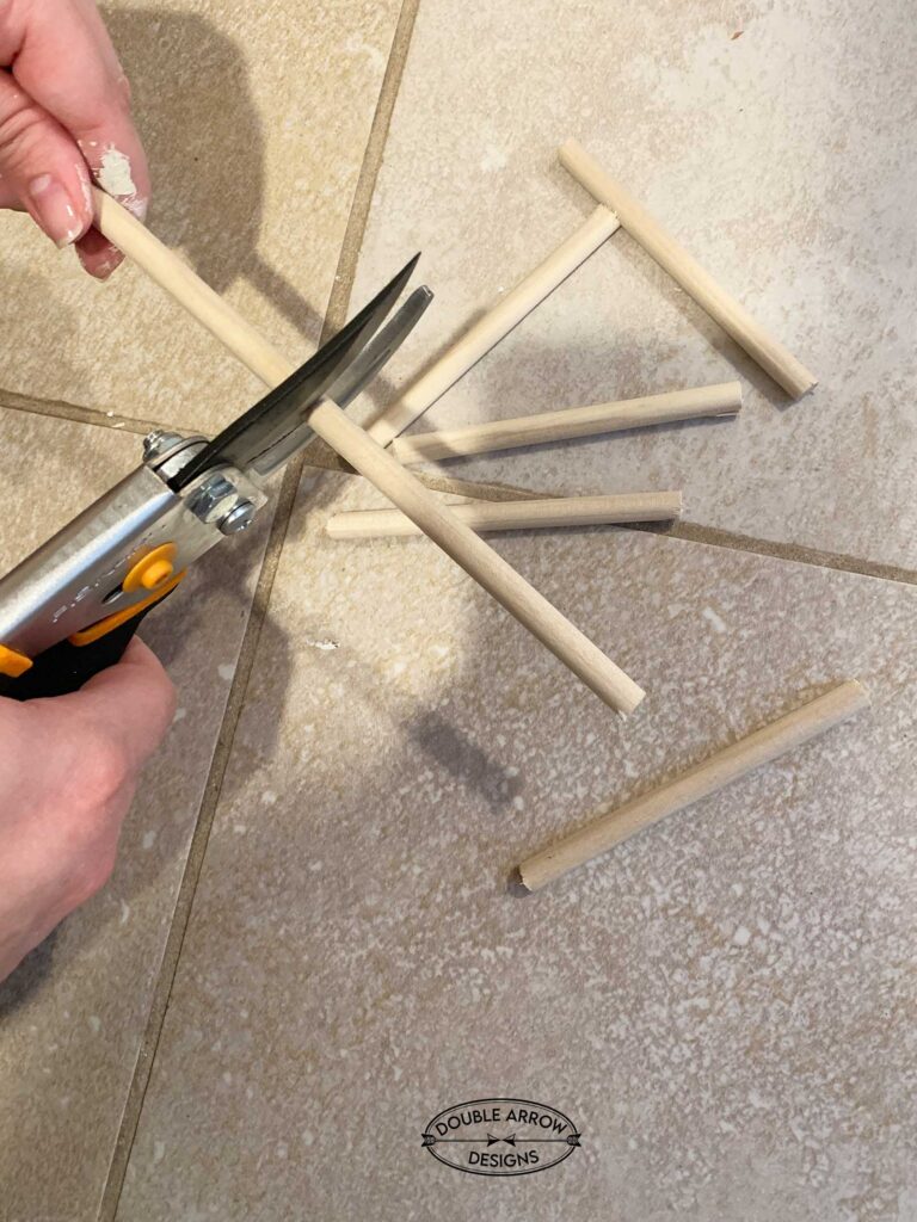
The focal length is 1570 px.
Input: Could you estimate how far the curved metal blade at (294,392) is from the camera? (in cm)
Output: About 32.2 centimeters.
Input: Looking at this picture, how long is the curved metal blade at (294,392)? (in cm)
Output: About 7.0 centimeters.
Input: I need the length of the wooden dowel at (373,464). (in cm)
Output: About 15.6 centimeters.
Input: Work out how far the wooden dowel at (373,464) is from the curved metal blade at (294,392). (in cm)
Output: About 2.3 centimeters.
